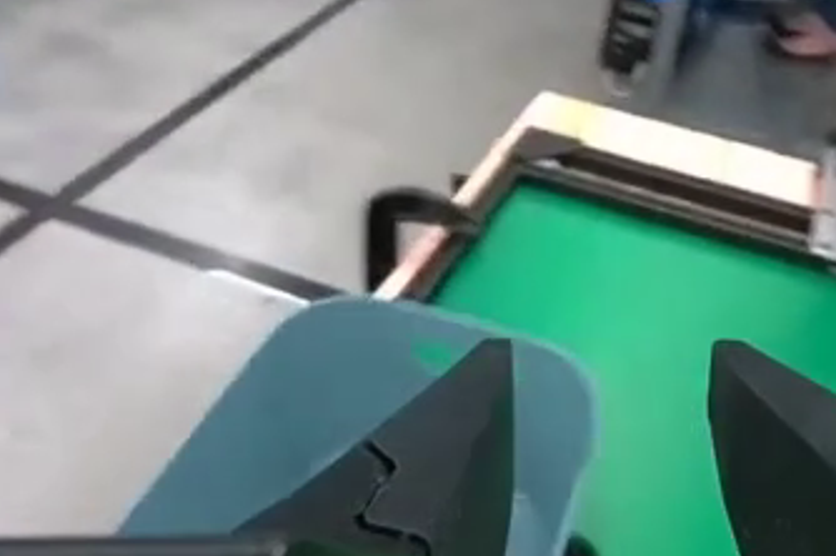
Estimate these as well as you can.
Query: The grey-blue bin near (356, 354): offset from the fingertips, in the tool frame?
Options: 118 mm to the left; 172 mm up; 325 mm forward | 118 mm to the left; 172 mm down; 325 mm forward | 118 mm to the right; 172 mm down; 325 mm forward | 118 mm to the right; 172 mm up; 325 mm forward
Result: 118 mm to the left; 172 mm down; 325 mm forward
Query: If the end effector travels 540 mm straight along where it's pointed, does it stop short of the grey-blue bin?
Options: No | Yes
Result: No
